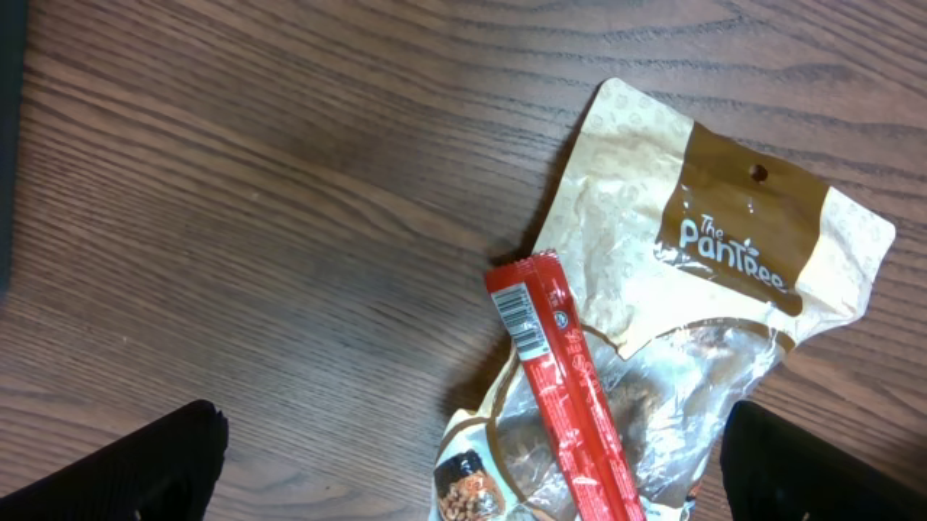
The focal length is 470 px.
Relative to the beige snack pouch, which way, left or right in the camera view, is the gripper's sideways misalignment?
left
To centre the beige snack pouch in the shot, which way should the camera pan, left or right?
right
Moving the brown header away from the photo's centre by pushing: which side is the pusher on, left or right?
left
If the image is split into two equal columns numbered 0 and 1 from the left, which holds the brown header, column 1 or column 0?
column 1
